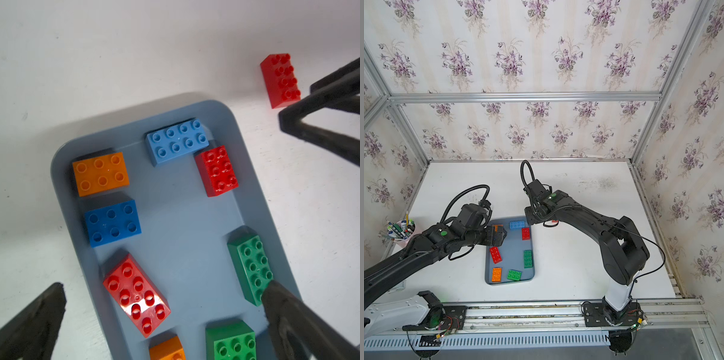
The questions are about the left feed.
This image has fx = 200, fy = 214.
**How much left-right adjustment before the fingers are lined up with the long green brick @ [251, 270], in centimetres?**
right by 9.3

**How much left-right adjustment before the fingers are lined up with the dark blue brick @ [113, 222], in centimetres?**
left by 5.1

**How much left-right adjustment before the fingers are lined up with the orange brick @ [100, 173], in centimetres?**
left by 6.4

**How much left-right adjustment before the fingers are lined up with the light blue brick @ [177, 142], in centimetres?**
right by 1.2

**How much left-right adjustment before the fingers are lined up with the long red brick @ [136, 294], in centimetres?**
left by 2.8

**How much left-right adjustment before the fingers are lined up with the blue-grey tray @ [189, 215], in centimetres?**
right by 2.6

